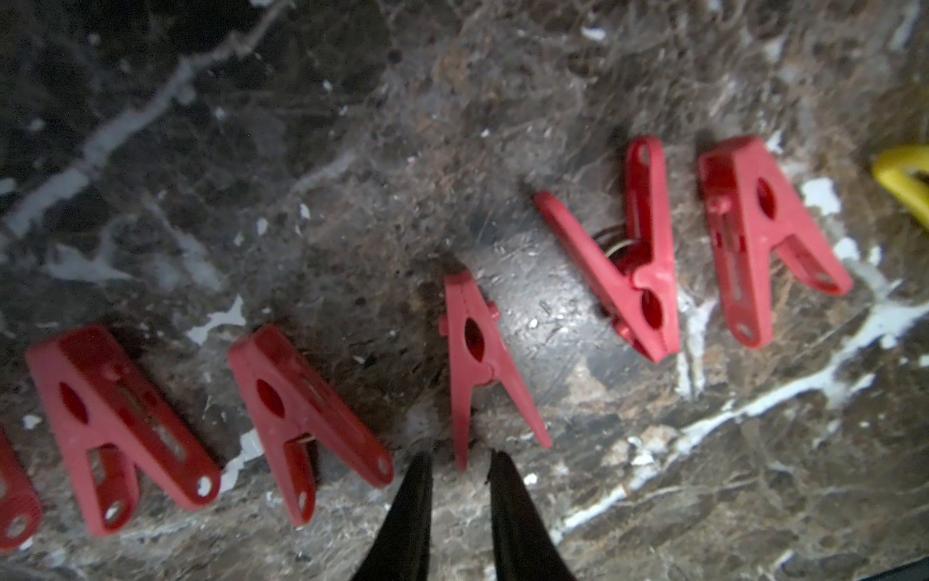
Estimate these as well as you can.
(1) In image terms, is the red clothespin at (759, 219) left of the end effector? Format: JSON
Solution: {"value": false}
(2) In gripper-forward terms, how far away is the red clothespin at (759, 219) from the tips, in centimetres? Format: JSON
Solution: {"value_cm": 2.0}
